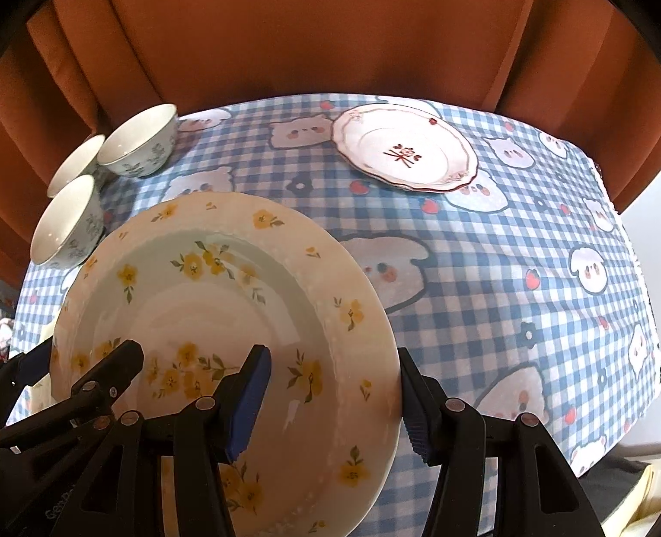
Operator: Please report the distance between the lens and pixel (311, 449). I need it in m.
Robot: Its depth is about 0.086 m.
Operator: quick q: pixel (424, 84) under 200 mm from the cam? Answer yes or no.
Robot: No.
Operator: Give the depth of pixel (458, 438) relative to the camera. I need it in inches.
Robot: Somewhere near 2.1 in.
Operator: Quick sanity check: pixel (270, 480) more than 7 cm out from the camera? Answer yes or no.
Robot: Yes.
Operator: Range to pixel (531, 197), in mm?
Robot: Estimated at 296 mm.
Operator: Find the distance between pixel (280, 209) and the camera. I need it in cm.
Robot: 12.8 cm from the camera.
